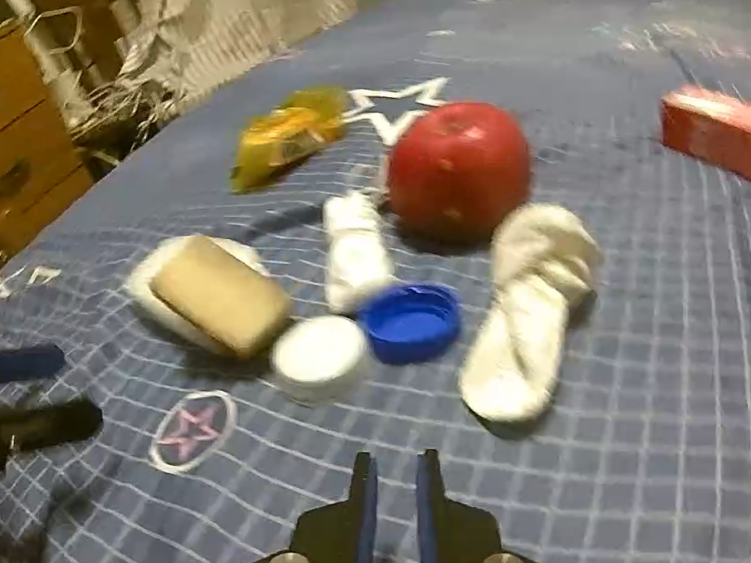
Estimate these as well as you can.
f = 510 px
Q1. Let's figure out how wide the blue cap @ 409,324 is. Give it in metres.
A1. Approx. 0.042 metres

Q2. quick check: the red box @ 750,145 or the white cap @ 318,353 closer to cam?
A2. The white cap

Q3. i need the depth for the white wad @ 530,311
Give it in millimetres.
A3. Approx. 180 millimetres

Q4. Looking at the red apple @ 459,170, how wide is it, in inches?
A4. Approx. 2.9 inches

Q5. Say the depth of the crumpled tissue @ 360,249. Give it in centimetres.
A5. Approx. 23.3 centimetres

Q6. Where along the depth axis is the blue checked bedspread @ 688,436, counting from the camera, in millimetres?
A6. Approx. 156 millimetres

